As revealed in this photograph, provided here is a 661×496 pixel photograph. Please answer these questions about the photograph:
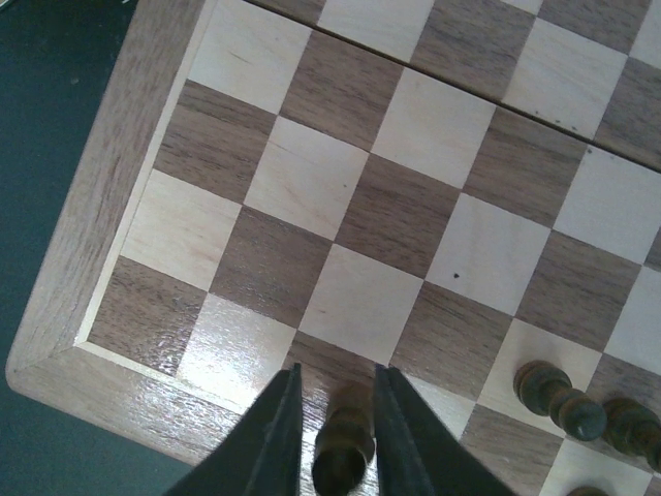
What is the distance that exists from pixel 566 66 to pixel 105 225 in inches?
5.94

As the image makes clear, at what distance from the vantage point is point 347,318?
127 mm

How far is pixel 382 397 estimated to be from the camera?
0.080 m

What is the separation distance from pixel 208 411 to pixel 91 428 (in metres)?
0.061

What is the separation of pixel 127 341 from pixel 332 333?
65 mm

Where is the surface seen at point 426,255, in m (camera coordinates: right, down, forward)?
(0.031, 0.002, 0.125)

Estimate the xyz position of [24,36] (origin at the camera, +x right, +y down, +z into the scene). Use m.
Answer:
(-0.112, -0.079, 0.149)

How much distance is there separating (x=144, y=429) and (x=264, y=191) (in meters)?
0.086

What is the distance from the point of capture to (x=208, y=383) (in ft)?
0.421

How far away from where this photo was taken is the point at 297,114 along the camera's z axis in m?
0.124

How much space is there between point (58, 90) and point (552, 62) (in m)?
0.171

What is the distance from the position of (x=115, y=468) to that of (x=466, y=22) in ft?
0.657

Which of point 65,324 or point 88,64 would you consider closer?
point 65,324

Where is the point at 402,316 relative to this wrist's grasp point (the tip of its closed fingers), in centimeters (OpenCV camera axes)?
(2.1, -1.2, 3.1)

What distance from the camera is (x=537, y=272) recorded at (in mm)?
125

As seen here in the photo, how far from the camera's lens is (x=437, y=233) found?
0.125 metres

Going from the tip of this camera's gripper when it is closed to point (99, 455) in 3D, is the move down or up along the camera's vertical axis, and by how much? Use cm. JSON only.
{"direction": "down", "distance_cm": 4.6}

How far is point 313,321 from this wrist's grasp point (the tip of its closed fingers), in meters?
0.034

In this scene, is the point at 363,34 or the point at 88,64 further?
the point at 88,64

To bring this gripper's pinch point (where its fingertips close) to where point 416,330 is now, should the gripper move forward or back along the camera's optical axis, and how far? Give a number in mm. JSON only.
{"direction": "forward", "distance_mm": 31}

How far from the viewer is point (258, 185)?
0.125m

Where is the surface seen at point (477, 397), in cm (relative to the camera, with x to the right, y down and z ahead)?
(4.8, 4.7, 12.7)

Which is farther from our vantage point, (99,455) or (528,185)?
(99,455)

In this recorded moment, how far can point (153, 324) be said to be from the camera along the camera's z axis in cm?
12.8

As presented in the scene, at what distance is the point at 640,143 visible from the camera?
123 mm
